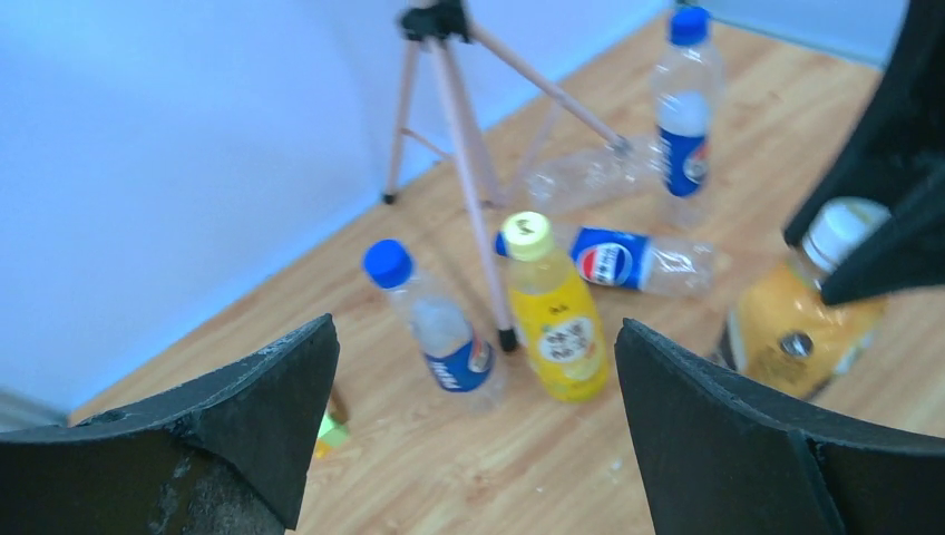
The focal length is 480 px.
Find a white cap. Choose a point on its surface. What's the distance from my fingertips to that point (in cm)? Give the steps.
Where the fingertips would meet: pixel (476, 328), depth ≈ 14.9 cm
White cap: pixel (851, 216), depth ≈ 19.2 cm
Forward = object depth - fingertip depth = 19.2 - 14.9 = 4.3 cm
Right of the fingertips ≈ 15.1 cm
Down from the fingertips ≈ -4.0 cm
Total distance = sqrt(forward^2 + right^2 + down^2) = sqrt(4.3^2 + 15.1^2 + (-4.0)^2) = 16.2 cm
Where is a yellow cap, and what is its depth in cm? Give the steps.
Pixel: (526, 229)
Opposite edges: (521, 212), (535, 259)
Apparent span = sqrt((535 - 521)^2 + (259 - 212)^2) = 49 px
Physical span ≈ 3.3 cm
Distance from the camera = focal length * physical span / apparent span = 480 * 3.3 / 49 = 32.3 cm
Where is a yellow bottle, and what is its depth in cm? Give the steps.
Pixel: (549, 294)
Opposite edges: (518, 317), (590, 294)
Apparent span = sqrt((590 - 518)^2 + (317 - 294)^2) = 76 px
Physical span ≈ 5.8 cm
Distance from the camera = focal length * physical span / apparent span = 480 * 5.8 / 76 = 36.6 cm
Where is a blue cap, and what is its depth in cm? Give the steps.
Pixel: (388, 262)
Opposite edges: (374, 245), (402, 283)
Apparent span = sqrt((402 - 374)^2 + (283 - 245)^2) = 47 px
Physical span ≈ 3.2 cm
Distance from the camera = focal length * physical span / apparent span = 480 * 3.2 / 47 = 32.7 cm
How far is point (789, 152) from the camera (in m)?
0.563
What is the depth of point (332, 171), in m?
0.679
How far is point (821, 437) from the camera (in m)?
0.065
